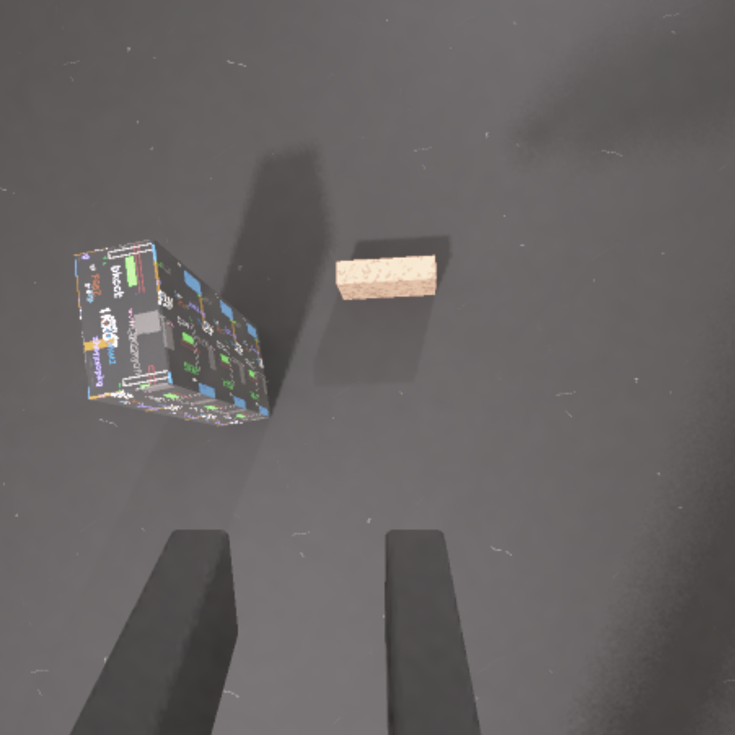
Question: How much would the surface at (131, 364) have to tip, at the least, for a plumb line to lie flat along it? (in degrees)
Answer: 90 deg

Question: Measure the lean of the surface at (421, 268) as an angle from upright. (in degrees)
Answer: 90 deg

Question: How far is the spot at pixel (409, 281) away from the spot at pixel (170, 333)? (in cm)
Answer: 17.9 centimeters

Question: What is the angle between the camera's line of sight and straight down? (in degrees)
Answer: 10 deg

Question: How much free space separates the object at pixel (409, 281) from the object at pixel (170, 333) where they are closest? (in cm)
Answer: 6.4 centimeters

